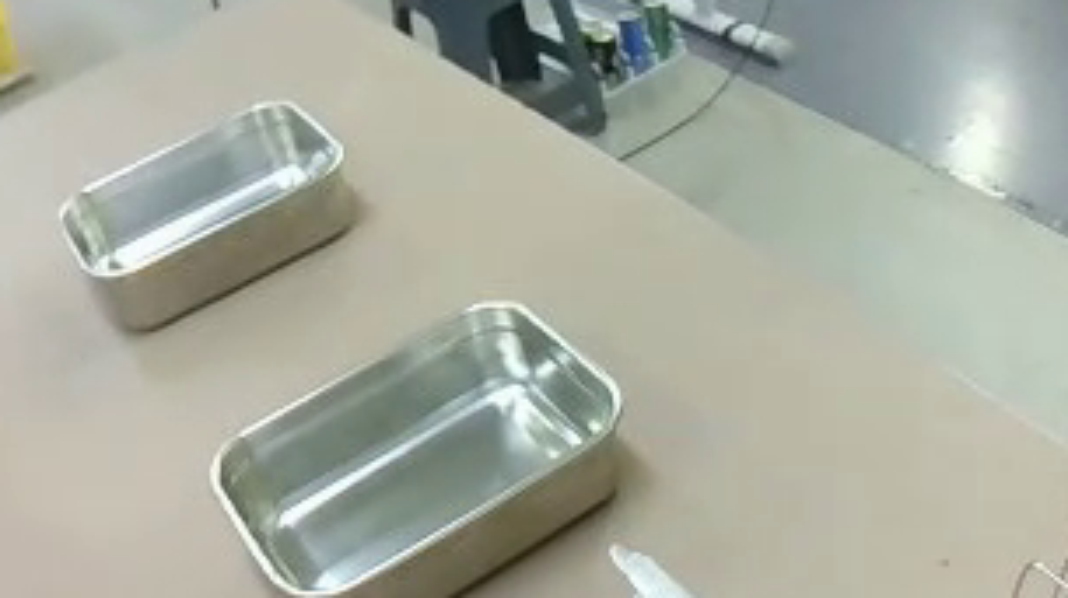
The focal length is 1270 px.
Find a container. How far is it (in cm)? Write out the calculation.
Location: (414, 477)
Edges: (262, 565), (597, 370)
Apparent size = √((597 − 262)² + (565 − 370)²) = 388 px
True size ≈ 19.0 cm
Depth = focal length × true size ÷ apparent size = 1270 × 19.0 ÷ 388 = 62.2 cm
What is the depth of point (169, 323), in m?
0.802
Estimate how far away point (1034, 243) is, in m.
2.011
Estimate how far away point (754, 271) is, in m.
0.725
